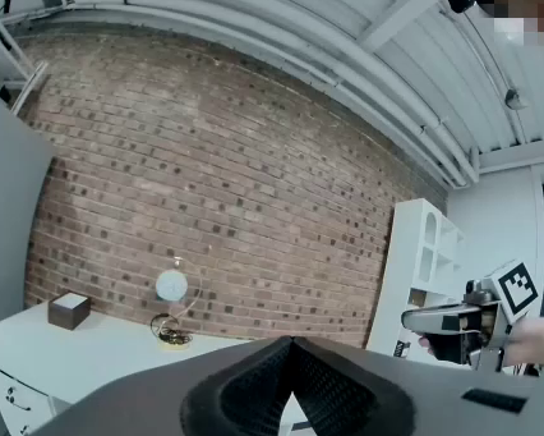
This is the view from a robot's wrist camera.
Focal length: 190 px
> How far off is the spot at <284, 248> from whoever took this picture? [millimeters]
1118 mm.
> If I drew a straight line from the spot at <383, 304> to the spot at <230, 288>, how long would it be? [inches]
44.1 in.
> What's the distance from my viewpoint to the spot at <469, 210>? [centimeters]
167.7 cm.
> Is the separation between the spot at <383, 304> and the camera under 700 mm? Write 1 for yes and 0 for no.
0
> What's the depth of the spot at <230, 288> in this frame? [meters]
0.990 m.
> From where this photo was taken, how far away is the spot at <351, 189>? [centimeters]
134.9 cm.
